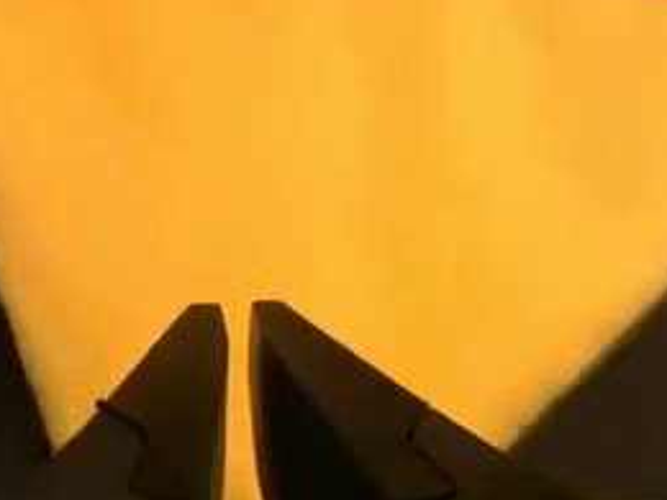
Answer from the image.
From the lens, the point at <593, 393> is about 7.1 inches away.
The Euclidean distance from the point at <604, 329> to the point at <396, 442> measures 4.4 inches.
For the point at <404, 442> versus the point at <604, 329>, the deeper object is the point at <604, 329>.
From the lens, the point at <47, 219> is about 5.3 inches away.
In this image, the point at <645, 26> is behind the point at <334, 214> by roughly 1.8 inches.
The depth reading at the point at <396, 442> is 2.8 inches.
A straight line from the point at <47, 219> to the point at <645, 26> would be 5.9 inches long.
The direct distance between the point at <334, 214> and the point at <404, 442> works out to 3.8 inches.
